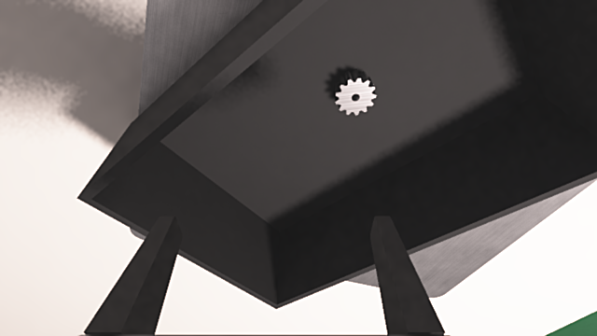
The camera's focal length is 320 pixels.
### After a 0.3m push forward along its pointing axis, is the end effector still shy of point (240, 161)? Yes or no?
No

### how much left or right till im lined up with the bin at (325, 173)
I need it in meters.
I'd say 0.033m right.

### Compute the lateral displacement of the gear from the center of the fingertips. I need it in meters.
That's 0.045m right.

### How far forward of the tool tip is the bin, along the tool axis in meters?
The bin is 0.121m ahead.

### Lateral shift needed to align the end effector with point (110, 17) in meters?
Around 0.107m left.

